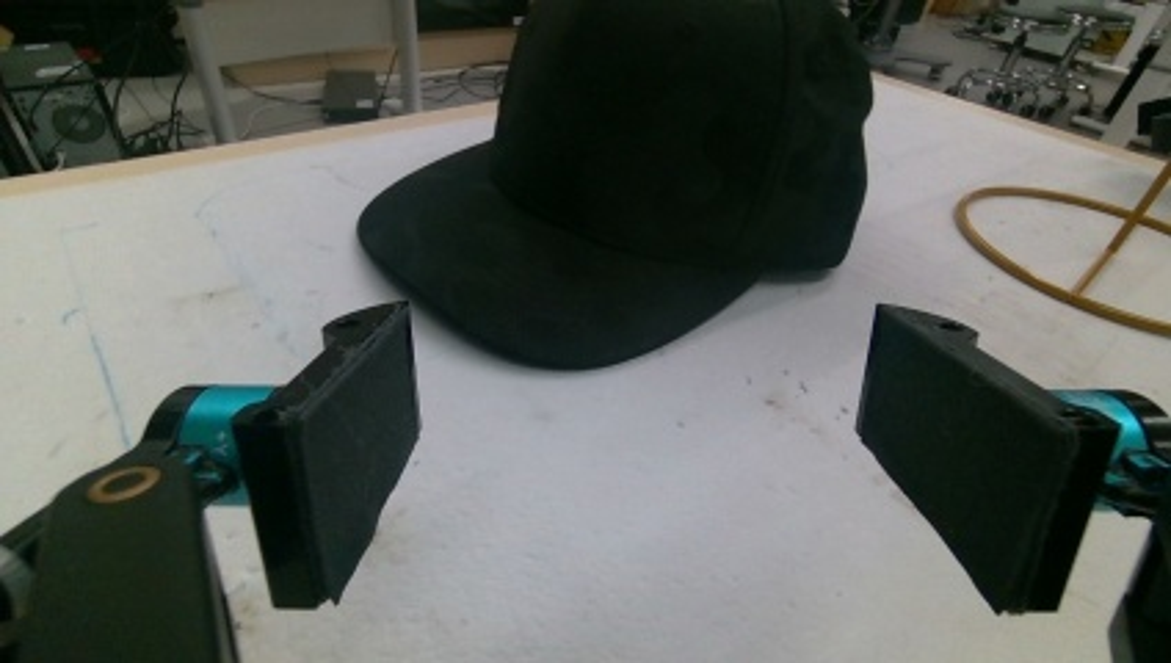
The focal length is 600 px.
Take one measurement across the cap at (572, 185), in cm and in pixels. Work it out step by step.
True size ~ 22.5 cm
Endpoints: (396, 185), (865, 185)
Size in the image = 865 - 396 = 469 px
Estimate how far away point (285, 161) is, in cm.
33.9
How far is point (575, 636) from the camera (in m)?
0.147
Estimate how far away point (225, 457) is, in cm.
7.5
